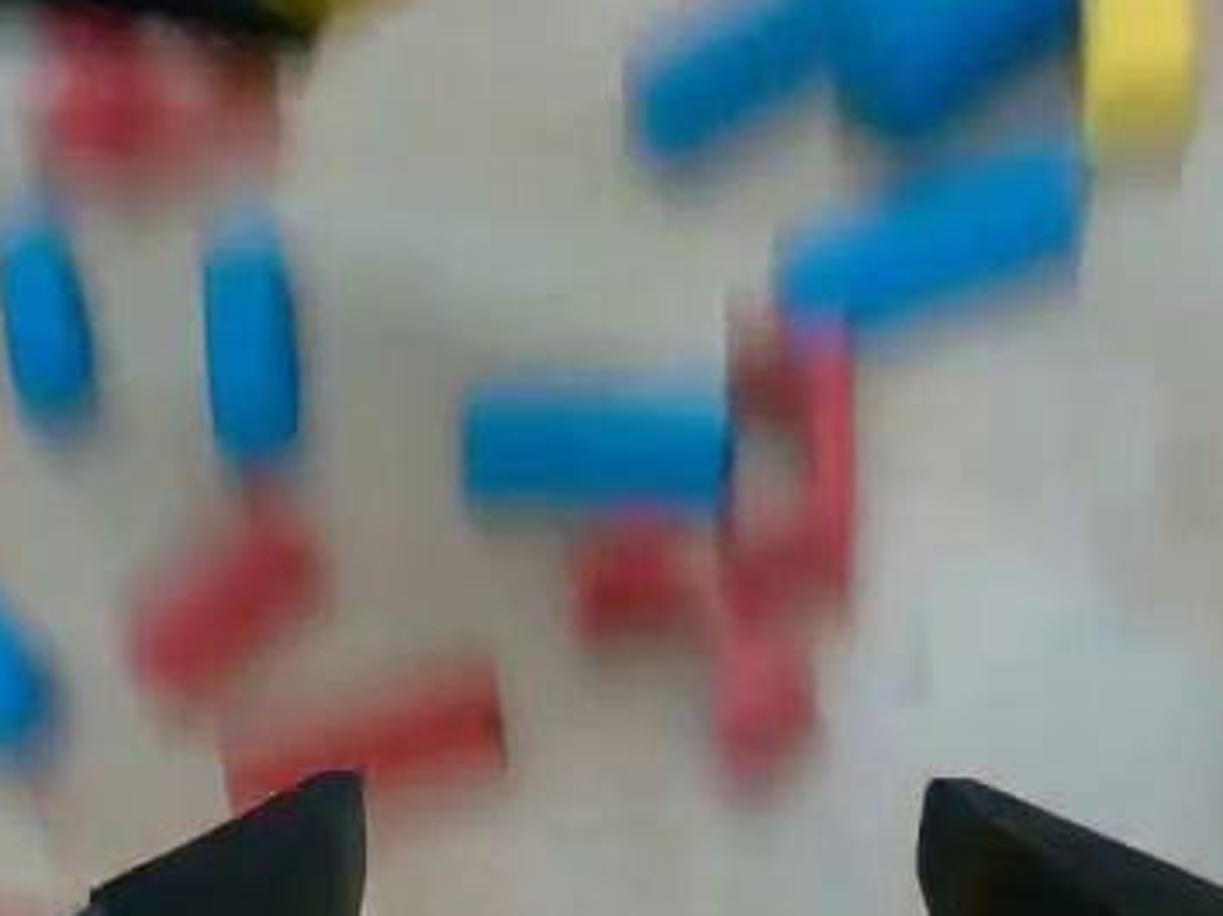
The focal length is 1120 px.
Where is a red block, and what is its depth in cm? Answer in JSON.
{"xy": [419, 734], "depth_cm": 29.4}
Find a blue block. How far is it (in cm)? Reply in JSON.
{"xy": [250, 323], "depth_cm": 36.1}
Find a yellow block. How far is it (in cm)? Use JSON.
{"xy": [1117, 88], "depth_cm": 28.4}
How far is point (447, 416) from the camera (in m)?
0.342
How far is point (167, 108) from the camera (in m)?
0.423
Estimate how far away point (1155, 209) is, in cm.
28.9
